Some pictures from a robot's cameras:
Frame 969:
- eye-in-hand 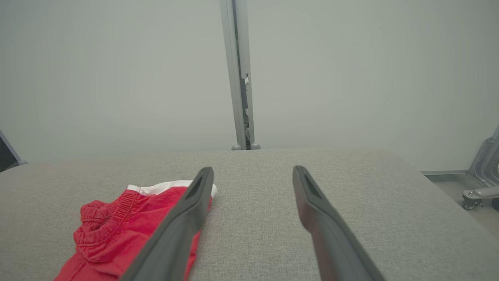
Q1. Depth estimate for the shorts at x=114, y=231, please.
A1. Approx. 23.6 cm

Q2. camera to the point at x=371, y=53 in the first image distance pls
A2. Approx. 64.0 cm

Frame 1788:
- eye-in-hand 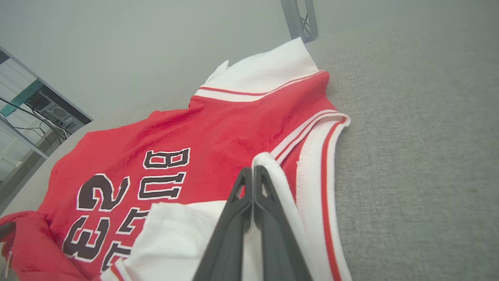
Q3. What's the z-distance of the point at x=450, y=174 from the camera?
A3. Approx. 9.8 cm

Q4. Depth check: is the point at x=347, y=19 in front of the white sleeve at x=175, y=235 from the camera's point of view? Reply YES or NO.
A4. NO

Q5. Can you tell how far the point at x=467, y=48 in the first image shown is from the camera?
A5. Approx. 61.2 cm

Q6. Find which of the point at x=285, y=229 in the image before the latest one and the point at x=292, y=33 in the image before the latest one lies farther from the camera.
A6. The point at x=292, y=33 in the image before the latest one

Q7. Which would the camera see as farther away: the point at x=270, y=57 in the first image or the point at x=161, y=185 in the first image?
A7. The point at x=270, y=57 in the first image

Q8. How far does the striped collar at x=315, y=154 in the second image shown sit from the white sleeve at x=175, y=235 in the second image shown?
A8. Approx. 10.2 cm

